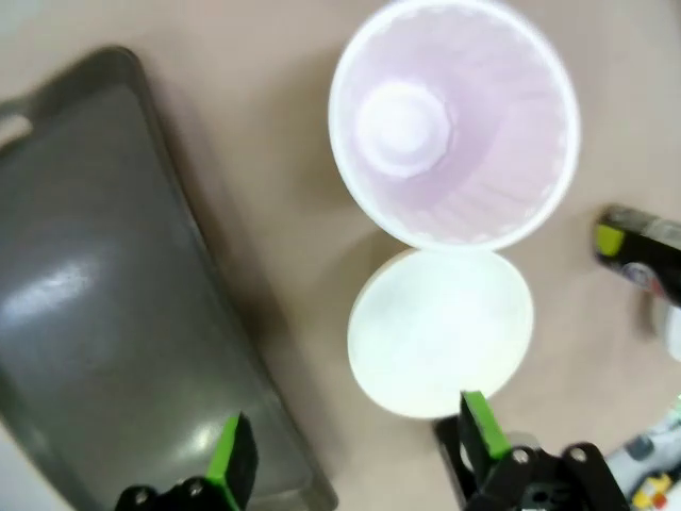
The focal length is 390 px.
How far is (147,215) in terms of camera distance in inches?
8.62

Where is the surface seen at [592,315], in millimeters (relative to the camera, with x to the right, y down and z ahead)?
(254, 51, 316)

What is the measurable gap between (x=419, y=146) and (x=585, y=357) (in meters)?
0.296

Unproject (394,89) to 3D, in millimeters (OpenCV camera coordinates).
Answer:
(35, -98, 201)

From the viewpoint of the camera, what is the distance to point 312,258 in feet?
0.815

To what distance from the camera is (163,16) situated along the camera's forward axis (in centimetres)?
18.2

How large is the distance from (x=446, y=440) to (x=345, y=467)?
10.2 cm

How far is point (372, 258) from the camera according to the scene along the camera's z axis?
0.255 metres

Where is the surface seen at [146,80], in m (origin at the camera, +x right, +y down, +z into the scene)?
(-0.110, -0.109, 0.193)

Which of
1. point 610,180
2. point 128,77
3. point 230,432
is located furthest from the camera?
point 610,180

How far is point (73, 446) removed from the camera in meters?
0.266

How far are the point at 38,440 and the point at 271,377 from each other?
0.243 meters

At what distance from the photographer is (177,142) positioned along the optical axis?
20.9cm

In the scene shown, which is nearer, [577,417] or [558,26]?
[558,26]

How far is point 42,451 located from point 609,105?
60.2cm

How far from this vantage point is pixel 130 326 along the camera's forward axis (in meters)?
0.238

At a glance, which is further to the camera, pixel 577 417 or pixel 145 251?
pixel 577 417

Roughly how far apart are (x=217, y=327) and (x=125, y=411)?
114mm

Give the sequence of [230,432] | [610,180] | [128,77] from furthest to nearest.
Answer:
[610,180] → [128,77] → [230,432]

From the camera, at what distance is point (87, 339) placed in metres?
0.236

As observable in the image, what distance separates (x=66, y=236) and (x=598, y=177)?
40.8cm

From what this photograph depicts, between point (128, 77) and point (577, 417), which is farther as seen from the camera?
point (577, 417)

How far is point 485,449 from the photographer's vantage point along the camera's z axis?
96 millimetres
